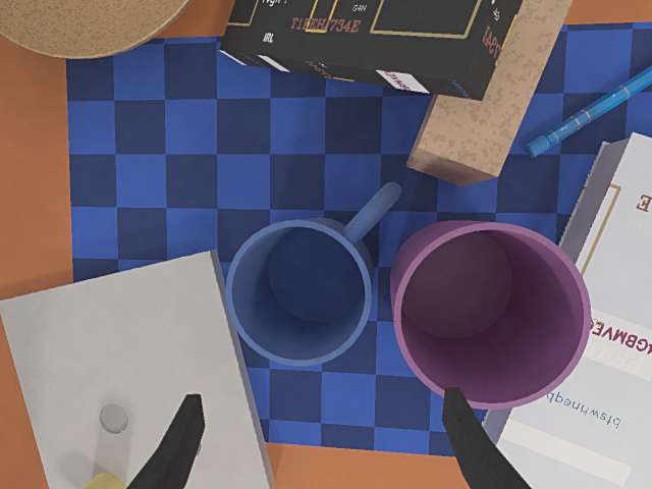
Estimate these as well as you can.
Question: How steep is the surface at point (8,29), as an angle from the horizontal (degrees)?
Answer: 62

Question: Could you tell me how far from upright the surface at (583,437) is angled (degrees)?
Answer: 90

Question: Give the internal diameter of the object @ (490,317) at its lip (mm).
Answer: 73

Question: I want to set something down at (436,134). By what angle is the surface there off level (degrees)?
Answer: 0

